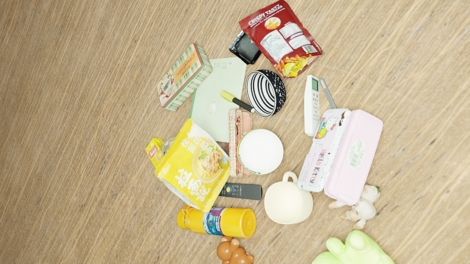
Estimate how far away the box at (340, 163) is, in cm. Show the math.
Endpoints: (358, 109), (327, 195)
Physical span: about 19.5 cm
Apparent span = sqrt((358 - 327)^2 + (195 - 109)^2) = 91 px
Focal length: about 340 px
Distance = focal length * physical span / apparent span = 340 * 19.5 / 91 = 72.9 cm
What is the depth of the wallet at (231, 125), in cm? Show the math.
Endpoints: (239, 108), (225, 152)
Physical span: about 13.0 cm
Apparent span = sqrt((239 - 225)^2 + (152 - 108)^2) = 46 px
Distance = focal length * physical span / apparent span = 340 * 13.0 / 46 = 96.1 cm
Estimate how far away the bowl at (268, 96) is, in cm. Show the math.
Endpoints: (265, 69), (265, 117)
Physical span: about 12.2 cm
Apparent span = 117 - 69 = 48 px
Distance = focal length * physical span / apparent span = 340 * 12.2 / 48 = 86.4 cm
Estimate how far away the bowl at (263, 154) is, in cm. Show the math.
Endpoints: (237, 151), (283, 151)
Physical span: about 12.0 cm
Apparent span = 283 - 237 = 46 px
Distance = focal length * physical span / apparent span = 340 * 12.0 / 46 = 88.7 cm
